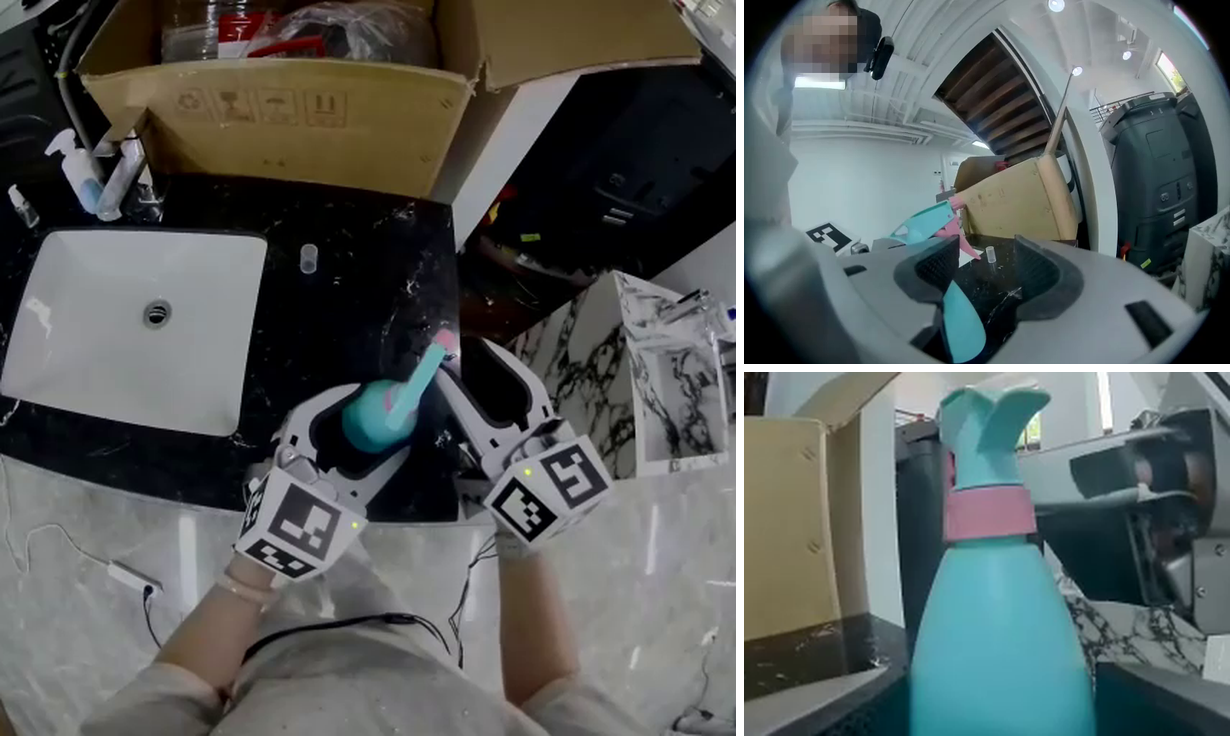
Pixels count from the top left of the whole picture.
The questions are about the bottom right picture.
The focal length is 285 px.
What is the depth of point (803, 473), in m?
0.320
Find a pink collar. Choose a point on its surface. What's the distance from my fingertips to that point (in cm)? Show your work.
Where the fingertips would meet: at (1015, 662), depth ≈ 11.0 cm
Pink collar: at (989, 511), depth ≈ 8.0 cm
Forward = object depth - fingertip depth = 8.0 - 11.0 = -3.0 cm
Right of the fingertips ≈ -1.0 cm
Down from the fingertips ≈ -5.9 cm
Distance = √(forward² + right² + down²) = √((-3.0)² + (-1.0)² + (-5.9)²) = 6.7 cm
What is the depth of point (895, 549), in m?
0.686
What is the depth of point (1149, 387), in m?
3.288
